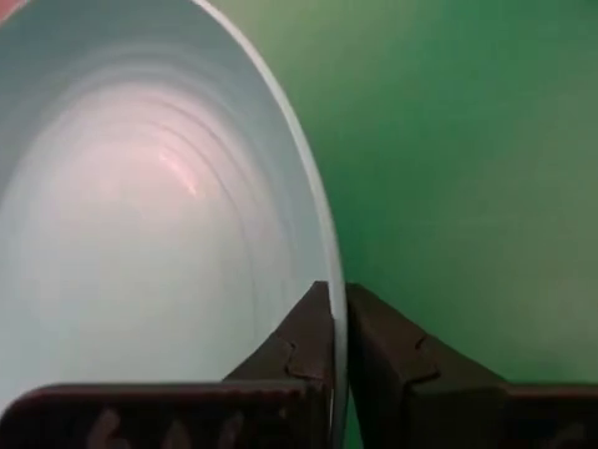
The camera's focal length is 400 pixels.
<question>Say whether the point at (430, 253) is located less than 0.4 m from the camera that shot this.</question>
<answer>Yep</answer>
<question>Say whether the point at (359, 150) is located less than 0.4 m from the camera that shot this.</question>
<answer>Yep</answer>
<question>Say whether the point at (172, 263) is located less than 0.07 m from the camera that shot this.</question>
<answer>Nope</answer>
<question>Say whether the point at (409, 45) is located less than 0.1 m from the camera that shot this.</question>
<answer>Nope</answer>
